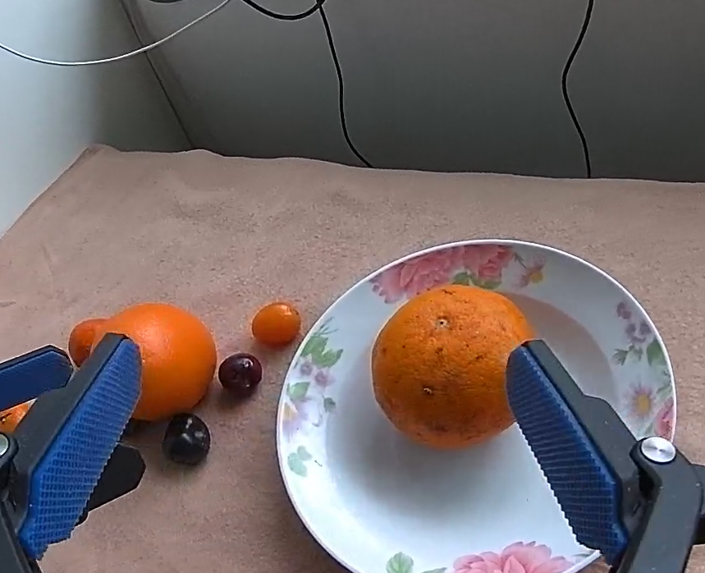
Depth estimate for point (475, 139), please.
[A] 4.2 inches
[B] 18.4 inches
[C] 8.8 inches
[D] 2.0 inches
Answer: [B]
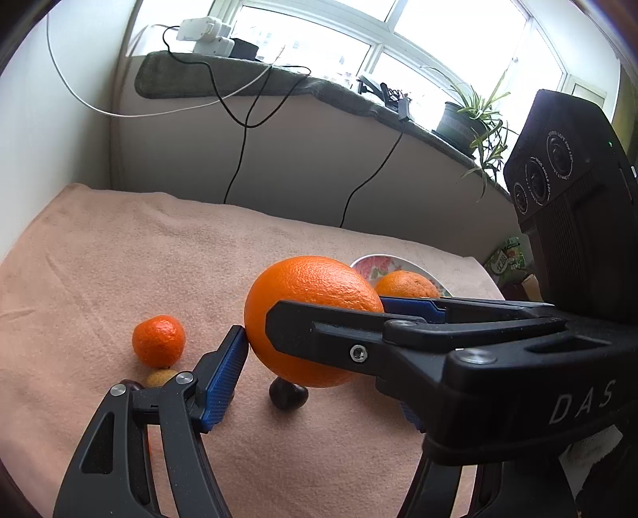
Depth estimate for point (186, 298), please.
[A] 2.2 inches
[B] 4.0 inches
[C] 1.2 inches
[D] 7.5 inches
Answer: [D]
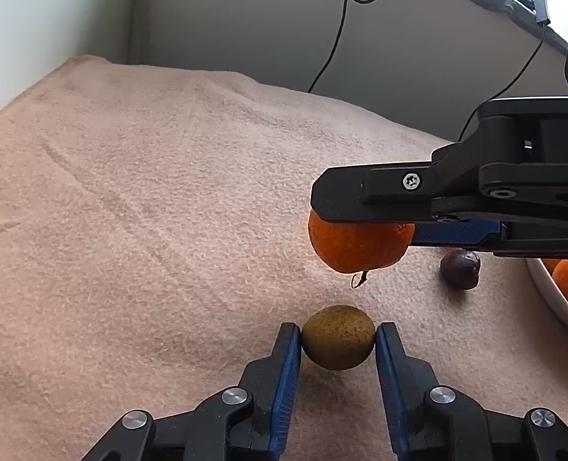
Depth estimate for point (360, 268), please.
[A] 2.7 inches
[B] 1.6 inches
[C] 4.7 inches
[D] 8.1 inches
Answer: [C]
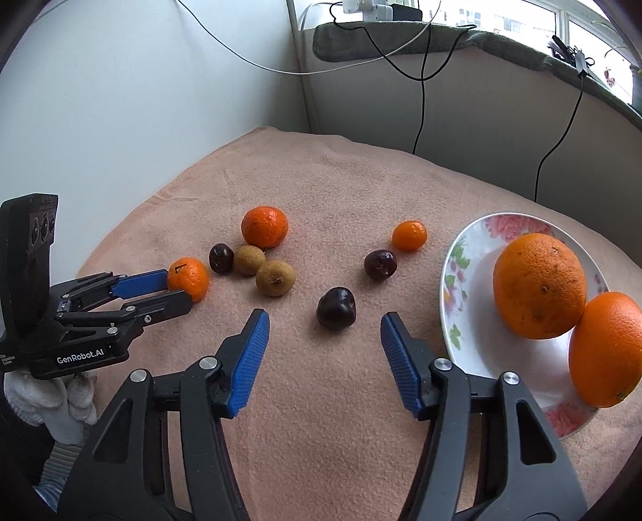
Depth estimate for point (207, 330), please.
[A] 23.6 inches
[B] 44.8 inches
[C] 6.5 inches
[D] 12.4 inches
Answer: [C]
